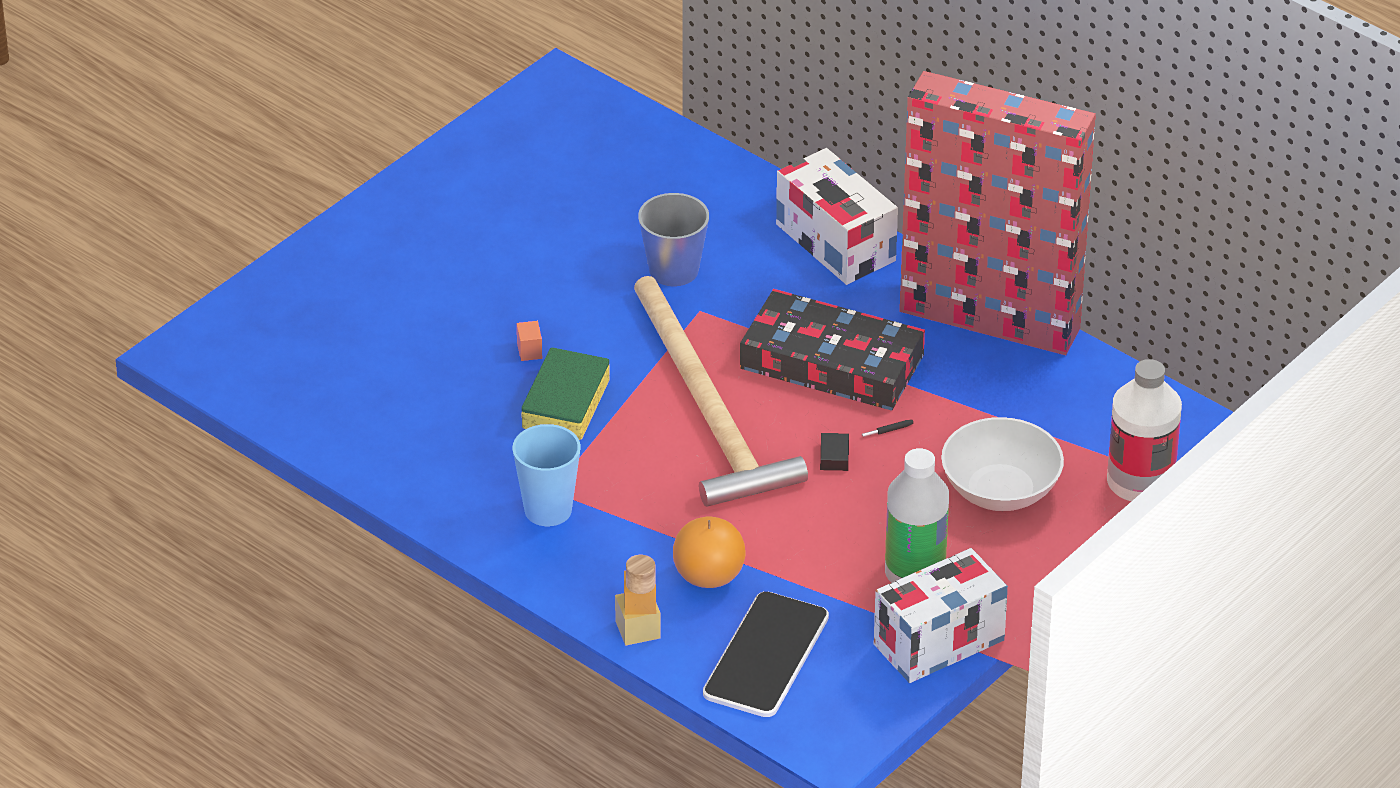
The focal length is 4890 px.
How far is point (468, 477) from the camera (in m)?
5.046
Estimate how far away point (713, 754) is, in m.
5.712
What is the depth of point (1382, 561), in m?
4.873
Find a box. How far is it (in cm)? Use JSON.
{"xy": [836, 216], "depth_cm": 523.7}
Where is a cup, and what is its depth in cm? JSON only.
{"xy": [673, 237], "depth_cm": 521.1}
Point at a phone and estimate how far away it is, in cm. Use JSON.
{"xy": [765, 654], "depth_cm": 484.5}
